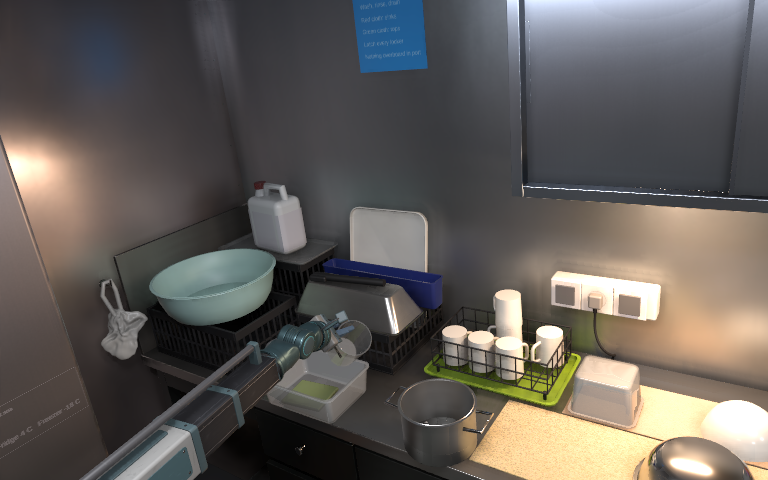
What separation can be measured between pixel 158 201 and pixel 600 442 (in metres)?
1.570

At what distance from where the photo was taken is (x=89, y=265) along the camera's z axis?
1787 millimetres

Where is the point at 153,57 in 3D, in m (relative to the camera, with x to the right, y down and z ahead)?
(-0.774, -0.613, 1.895)

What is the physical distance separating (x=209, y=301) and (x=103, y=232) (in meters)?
0.452

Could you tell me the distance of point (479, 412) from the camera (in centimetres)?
133.2

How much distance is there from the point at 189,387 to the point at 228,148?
2.983 feet

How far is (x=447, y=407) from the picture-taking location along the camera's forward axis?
4.780ft

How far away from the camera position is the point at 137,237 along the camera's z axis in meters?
1.916

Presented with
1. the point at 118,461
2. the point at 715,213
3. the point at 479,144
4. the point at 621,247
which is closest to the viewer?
the point at 118,461

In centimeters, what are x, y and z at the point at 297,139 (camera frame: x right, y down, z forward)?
(-31.2, -36.2, 203.4)

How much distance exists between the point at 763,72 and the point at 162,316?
174.5 centimetres

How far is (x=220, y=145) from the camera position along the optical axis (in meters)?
2.166

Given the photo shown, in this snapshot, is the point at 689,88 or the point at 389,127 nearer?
the point at 689,88

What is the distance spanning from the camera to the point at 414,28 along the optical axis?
163.4cm

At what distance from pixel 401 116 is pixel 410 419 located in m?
0.924

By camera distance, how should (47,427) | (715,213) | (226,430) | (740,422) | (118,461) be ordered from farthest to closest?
1. (715,213)
2. (740,422)
3. (47,427)
4. (226,430)
5. (118,461)

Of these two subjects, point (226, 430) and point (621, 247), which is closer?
point (226, 430)

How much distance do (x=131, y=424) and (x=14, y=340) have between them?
1.102 metres

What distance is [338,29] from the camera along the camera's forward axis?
1.779 meters

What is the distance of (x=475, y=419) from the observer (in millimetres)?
1342

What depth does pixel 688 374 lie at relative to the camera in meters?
1.544

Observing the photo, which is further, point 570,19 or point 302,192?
point 302,192

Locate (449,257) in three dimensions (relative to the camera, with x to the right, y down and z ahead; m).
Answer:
(0.214, 0.057, 1.846)
